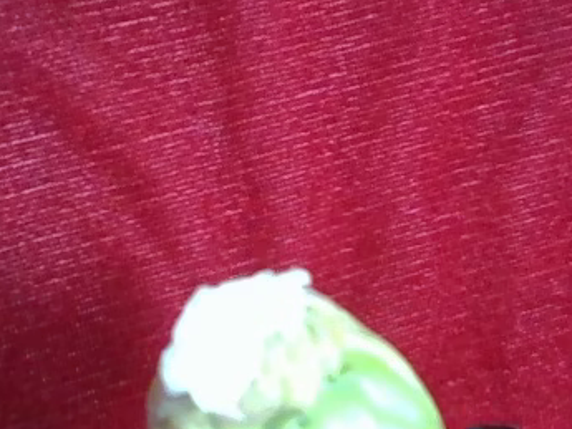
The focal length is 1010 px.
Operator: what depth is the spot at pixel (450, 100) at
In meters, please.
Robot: I'd estimate 0.177 m.
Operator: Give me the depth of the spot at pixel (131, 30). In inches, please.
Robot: Roughly 6.6 in.
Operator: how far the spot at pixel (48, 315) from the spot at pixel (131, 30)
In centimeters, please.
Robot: Around 4.8 cm.
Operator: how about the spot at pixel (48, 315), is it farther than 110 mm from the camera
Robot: yes
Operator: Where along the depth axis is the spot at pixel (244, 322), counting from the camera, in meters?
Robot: 0.088 m from the camera.
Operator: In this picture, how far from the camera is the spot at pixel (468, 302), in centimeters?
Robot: That's 18.0 cm.
